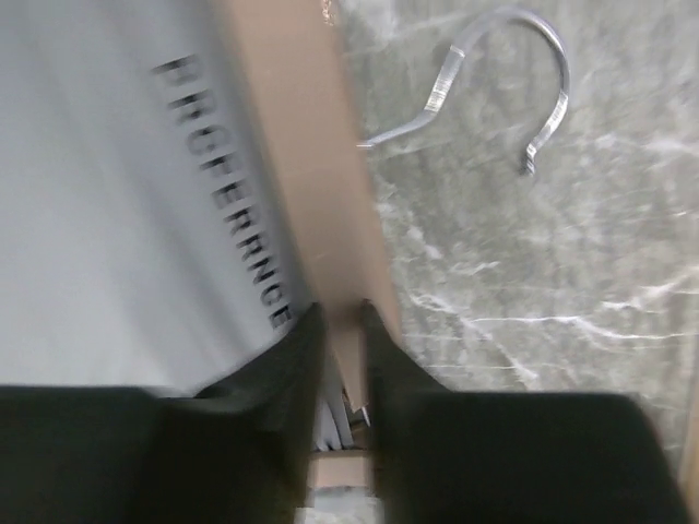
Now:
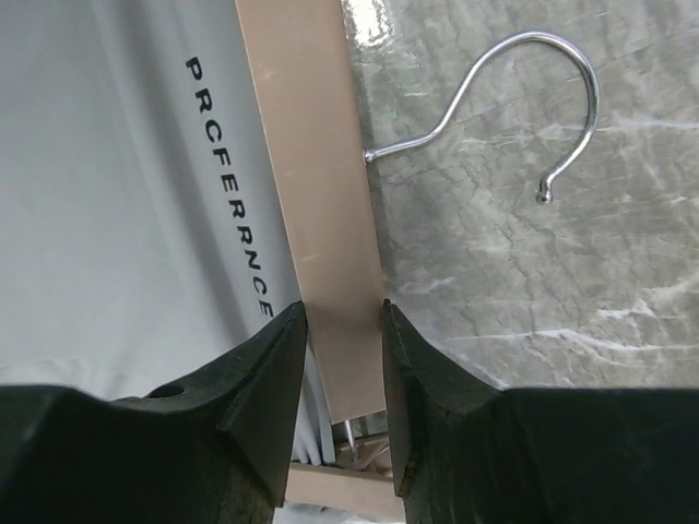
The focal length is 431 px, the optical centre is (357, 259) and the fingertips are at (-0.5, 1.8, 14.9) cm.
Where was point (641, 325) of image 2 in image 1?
[631, 317]
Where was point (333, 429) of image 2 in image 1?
[351, 416]
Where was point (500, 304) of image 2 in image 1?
[530, 289]
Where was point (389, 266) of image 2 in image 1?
[446, 245]
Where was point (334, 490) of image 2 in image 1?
[354, 471]
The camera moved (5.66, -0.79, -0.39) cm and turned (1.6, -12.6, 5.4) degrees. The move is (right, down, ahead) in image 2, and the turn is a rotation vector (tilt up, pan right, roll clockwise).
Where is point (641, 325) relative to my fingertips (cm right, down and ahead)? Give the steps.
Match in image 1: (631, 317)
Lens distortion: small
Without the rotation = (631, 317) rotated by (-1.6, 12.6, -5.4) degrees = (796, 306)
Disparity in x = 796 - 641 = 155 px
Pixels from centre = 796 - 357 = 439 px
Depth = (focal length * move right - pixels from centre * move ahead) / disparity = (431 * 5.66 - 439 * (-0.39)) / 155 = (2439.46 - (-171.21)) / 155 = 2610.67 / 155 = 16.8 cm
Right of the camera = (x - centre x) * depth / focal length = (641 - 357) * 16.8 / 431 = 11.1 cm
Down from the camera = (y - centre y) * depth / focal length = (325 - 259) * 16.8 / 431 = 2.6 cm
Offset = (right, down, depth) - fingertips = (11.1, 2.6, 16.8) - (-0.5, 1.8, 14.9) = (11.6, 0.8, 1.9) cm
Between the fingers? no
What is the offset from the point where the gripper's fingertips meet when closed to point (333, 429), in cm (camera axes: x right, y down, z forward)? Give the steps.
Match in image 1: (351, 416)
Lens distortion: small
Without the rotation = (351, 416) rotated by (-1.6, 12.6, -5.4) degrees = (464, 429)
Disparity in x = 464 - 333 = 131 px
Pixels from centre = 464 - 357 = 107 px
Depth = (focal length * move right - pixels from centre * move ahead) / disparity = (431 * 5.66 - 107 * (-0.39)) / 131 = (2439.46 - (-41.73)) / 131 = 2481.19 / 131 = 18.9 cm
Right of the camera = (x - centre x) * depth / focal length = (333 - 357) * 18.9 / 431 = -1.1 cm
Down from the camera = (y - centre y) * depth / focal length = (429 - 259) * 18.9 / 431 = 7.5 cm
Offset = (right, down, depth) - fingertips = (-1.1, 7.5, 18.9) - (-0.5, 1.8, 14.9) = (-0.6, 5.7, 4.0) cm
Between the fingers? no
